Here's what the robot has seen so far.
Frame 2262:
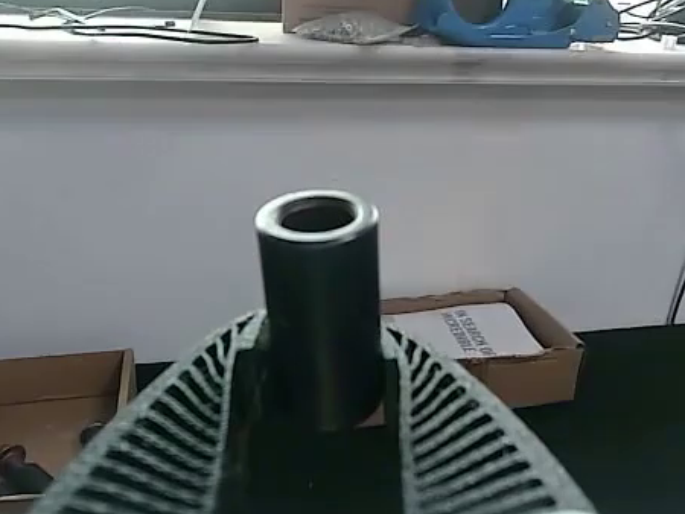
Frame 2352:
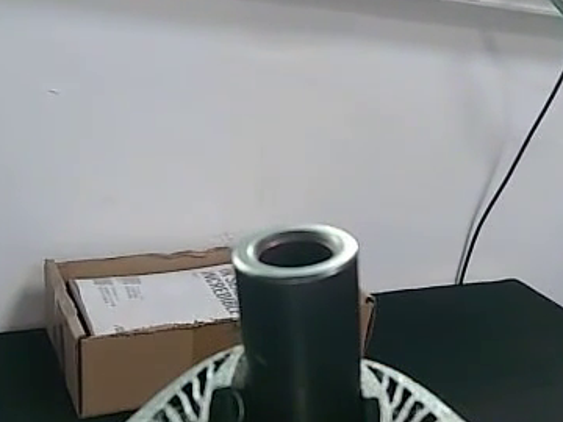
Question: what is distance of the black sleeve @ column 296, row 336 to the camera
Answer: 11.2 centimetres

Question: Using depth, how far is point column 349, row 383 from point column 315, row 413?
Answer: 0.8 centimetres

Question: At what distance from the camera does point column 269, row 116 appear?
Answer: 50.5 centimetres

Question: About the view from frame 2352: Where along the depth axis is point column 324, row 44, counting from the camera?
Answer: 50.7 centimetres

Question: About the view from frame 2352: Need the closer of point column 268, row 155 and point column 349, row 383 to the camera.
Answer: Point column 349, row 383

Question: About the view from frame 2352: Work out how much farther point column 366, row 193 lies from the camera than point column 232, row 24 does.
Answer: 8.5 centimetres

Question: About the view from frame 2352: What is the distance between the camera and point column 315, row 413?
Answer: 11.8 centimetres

